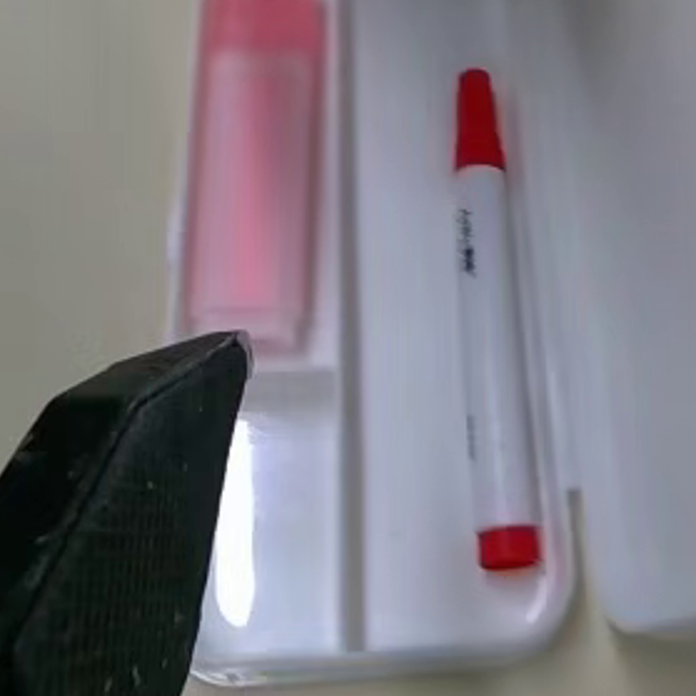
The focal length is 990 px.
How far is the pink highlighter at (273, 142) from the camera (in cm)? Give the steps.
Real span ≈ 3.4 cm
Opposite edges: (192, 137), (324, 146)
Apparent span = √((324 − 192)² + (146 − 137)²) = 132 px
Depth = focal length × real span ÷ apparent span = 990 × 3.4 ÷ 132 = 25.5 cm
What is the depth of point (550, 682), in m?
0.204
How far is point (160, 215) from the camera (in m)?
0.250
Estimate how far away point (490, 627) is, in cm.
20.6
